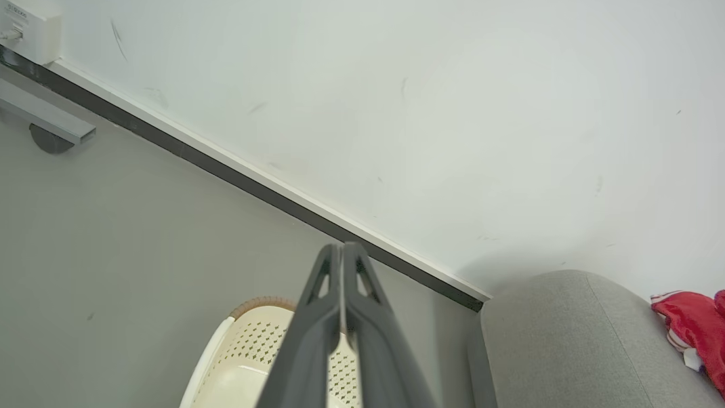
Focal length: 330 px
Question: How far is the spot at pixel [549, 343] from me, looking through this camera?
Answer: 568 millimetres

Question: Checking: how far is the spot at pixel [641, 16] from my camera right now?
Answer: 512 millimetres

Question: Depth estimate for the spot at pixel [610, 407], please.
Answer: 451 millimetres

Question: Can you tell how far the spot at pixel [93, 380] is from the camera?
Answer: 365 millimetres

